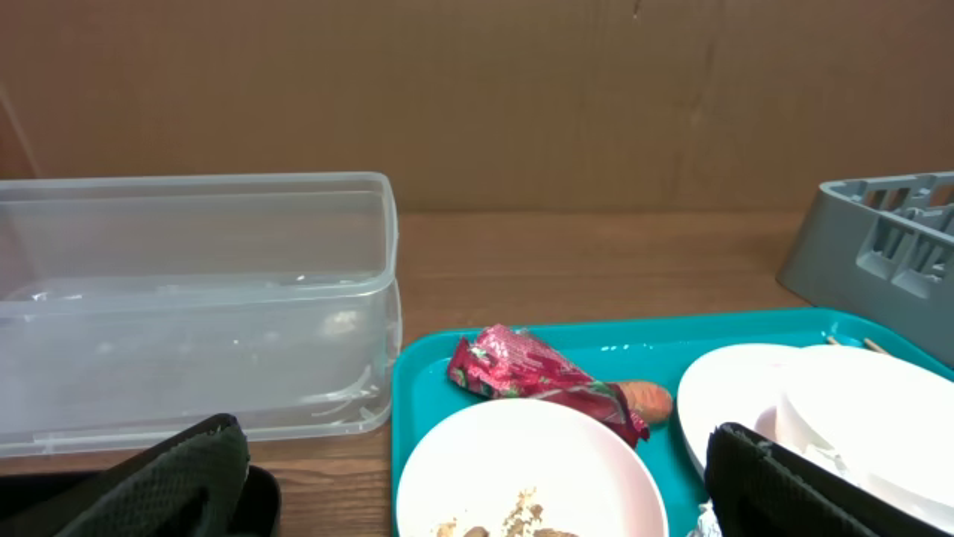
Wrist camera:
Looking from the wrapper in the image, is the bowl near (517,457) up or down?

down

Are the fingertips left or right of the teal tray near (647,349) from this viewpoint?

left

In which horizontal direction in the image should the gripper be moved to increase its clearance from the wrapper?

left

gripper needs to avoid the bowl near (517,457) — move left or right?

left

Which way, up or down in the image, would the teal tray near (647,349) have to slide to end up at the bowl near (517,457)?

down

